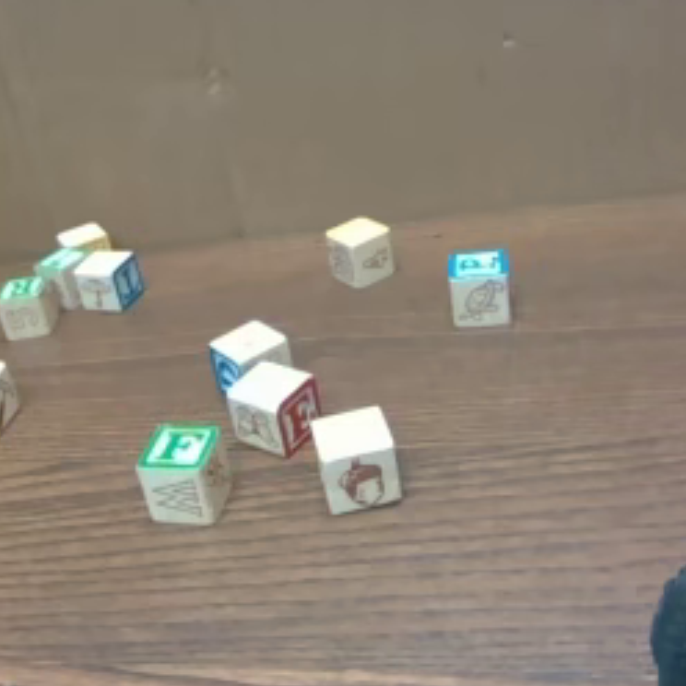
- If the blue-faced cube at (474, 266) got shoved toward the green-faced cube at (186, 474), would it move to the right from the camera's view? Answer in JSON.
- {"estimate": "no"}
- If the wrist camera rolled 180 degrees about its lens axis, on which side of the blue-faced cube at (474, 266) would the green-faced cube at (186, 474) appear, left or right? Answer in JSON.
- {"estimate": "right"}
